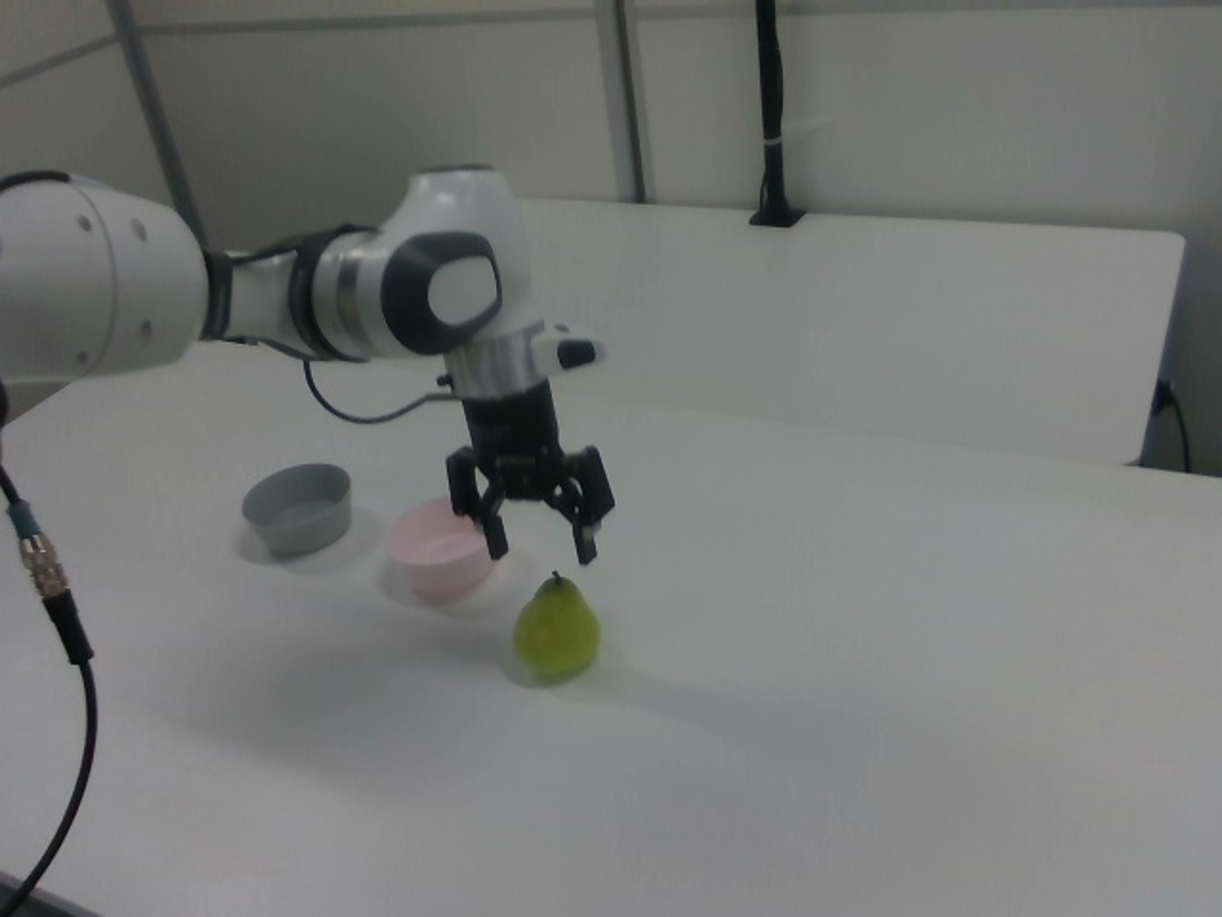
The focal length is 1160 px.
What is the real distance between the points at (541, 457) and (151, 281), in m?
0.391
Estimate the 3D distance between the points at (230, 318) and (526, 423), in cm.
24.3
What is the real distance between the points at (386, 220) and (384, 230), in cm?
1.6
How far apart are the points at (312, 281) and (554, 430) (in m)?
0.234
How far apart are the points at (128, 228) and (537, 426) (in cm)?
38.8
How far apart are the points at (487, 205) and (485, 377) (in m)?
0.133
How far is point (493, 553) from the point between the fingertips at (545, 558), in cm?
4.8
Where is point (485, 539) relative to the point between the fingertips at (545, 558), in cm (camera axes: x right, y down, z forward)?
-5.3, -1.6, 0.7
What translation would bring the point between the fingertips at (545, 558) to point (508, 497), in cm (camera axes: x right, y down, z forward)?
-3.0, -5.5, -2.5
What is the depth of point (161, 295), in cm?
64.4
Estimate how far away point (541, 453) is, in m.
0.963
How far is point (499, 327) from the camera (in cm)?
90.5
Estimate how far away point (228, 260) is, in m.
0.824
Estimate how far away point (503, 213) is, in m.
0.889
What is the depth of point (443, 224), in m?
0.848
